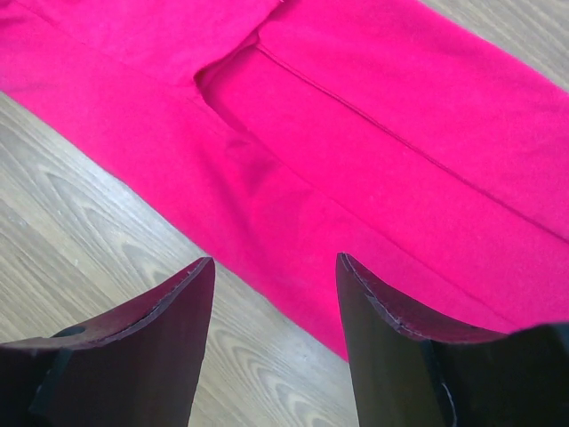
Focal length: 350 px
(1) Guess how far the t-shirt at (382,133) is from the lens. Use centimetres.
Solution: 27.1 cm
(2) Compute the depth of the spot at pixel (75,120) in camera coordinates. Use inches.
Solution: 11.1 in
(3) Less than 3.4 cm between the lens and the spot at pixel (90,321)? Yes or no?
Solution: no
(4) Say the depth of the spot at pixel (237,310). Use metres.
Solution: 0.288 m
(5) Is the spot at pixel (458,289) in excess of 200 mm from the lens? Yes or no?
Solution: yes
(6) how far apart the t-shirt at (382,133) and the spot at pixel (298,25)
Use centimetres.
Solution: 10.7 cm
